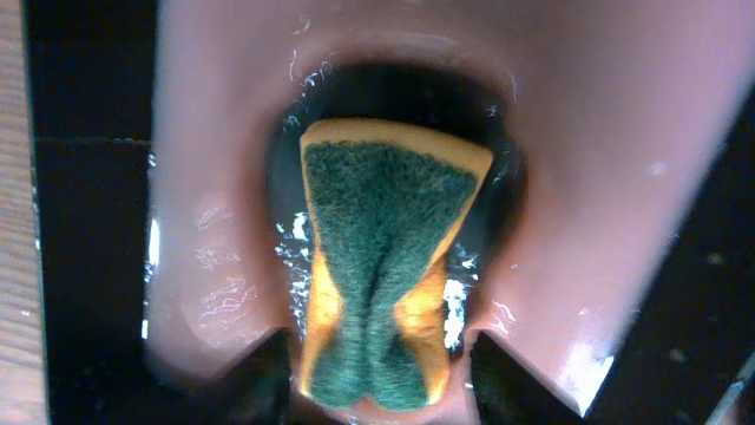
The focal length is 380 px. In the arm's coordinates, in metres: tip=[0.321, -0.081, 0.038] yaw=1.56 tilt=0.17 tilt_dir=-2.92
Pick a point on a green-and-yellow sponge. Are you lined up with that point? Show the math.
Green-and-yellow sponge: at (383, 260)
Going straight down, the gripper lands at: (379, 322)
Offset right in the picture ≈ 0.001 m
Offset up in the picture ≈ 0.019 m
Picture right, in the arm's axes = (cos(yaw), sin(yaw)) = (cos(1.56), sin(1.56)) = (0.011, 1.000)
Picture up, in the arm's axes = (-sin(yaw), cos(yaw)) = (-1.000, 0.011)
Move = offset right · picture right + offset up · picture up = 0.001 · (0.011, 1.000) + 0.019 · (-1.000, 0.011) = (-0.019, 0.001) m
Goal = tip + move = (0.321, -0.081) + (-0.019, 0.001) = (0.302, -0.080) m
Length of the move = √((-0.019)² + 0.001²) = 0.019 m
Lined up (within 0.02 m)? 0.019 < 0.02, so yes
